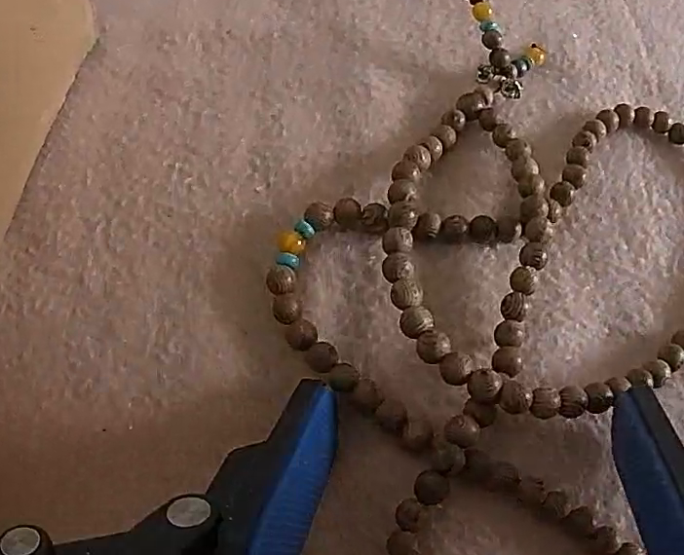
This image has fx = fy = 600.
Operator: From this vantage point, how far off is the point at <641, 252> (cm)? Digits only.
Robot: 13.9
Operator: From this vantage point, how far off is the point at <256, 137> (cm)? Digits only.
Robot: 15.3
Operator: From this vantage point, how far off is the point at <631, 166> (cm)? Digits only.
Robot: 15.0
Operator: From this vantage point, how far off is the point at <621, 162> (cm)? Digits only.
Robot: 15.1
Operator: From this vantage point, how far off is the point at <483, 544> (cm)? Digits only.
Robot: 10.9
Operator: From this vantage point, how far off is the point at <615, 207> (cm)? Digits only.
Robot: 14.4
